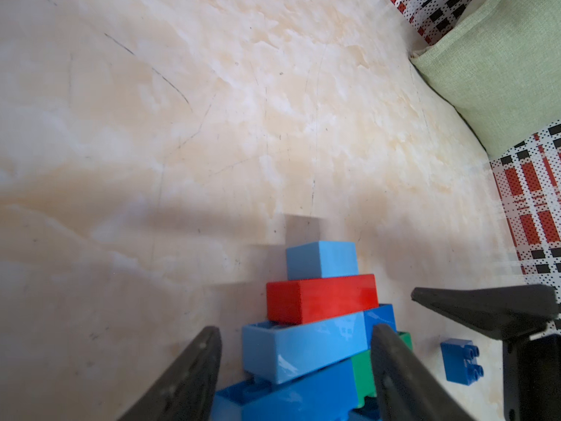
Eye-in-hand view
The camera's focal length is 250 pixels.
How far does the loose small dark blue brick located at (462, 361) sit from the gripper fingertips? 0.228 m.
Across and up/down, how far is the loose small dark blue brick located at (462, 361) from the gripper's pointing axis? Right: 0.156 m and down: 0.145 m.
